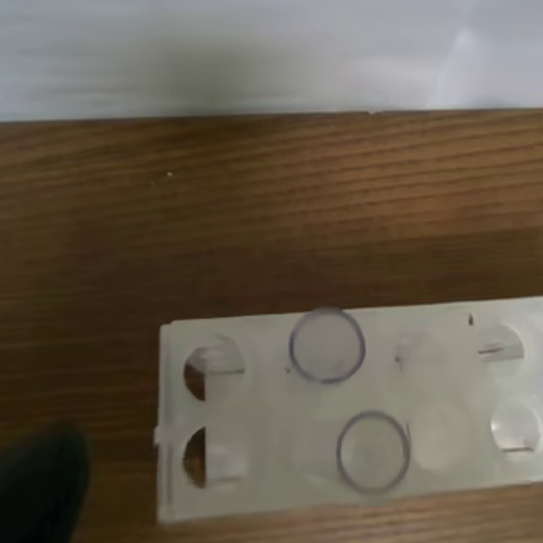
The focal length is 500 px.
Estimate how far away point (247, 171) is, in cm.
27.1
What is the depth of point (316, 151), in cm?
27.8
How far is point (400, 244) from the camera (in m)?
0.261
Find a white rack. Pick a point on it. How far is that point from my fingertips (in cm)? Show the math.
Where the fingertips would meet: at (326, 452), depth ≈ 9.6 cm
White rack: at (458, 414), depth ≈ 14.7 cm
Forward = object depth - fingertip depth = 14.7 - 9.6 = 5.1 cm
Right of the fingertips ≈ 4.0 cm
Down from the fingertips ≈ 0.7 cm
Distance = sqrt(forward^2 + right^2 + down^2) = sqrt(5.1^2 + 4.0^2 + 0.7^2) = 6.5 cm
